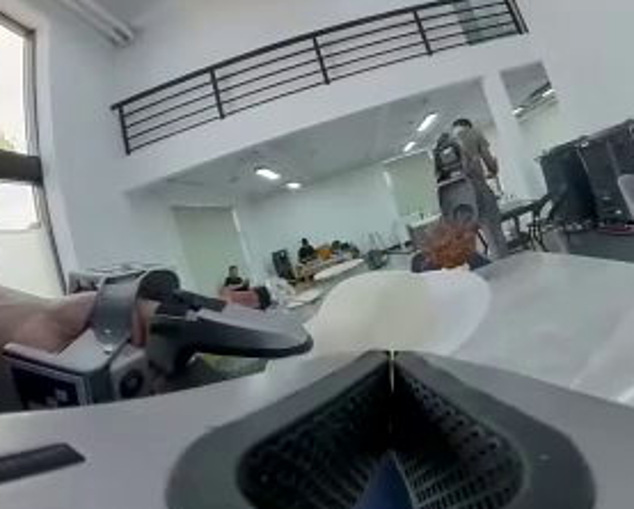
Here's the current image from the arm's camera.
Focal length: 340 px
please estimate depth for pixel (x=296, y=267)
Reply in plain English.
Pixel (x=296, y=267) sits about 8.61 m away.
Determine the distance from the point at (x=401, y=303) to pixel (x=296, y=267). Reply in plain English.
About 8.41 m apart.
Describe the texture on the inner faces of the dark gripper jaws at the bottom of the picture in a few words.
A grid of small holes
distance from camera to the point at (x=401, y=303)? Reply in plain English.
Roughly 0.22 m.
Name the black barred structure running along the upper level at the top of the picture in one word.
Railing
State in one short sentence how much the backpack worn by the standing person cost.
I can't tell the backpack's price from the photo.
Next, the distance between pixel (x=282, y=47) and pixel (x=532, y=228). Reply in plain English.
approx 3.89 m
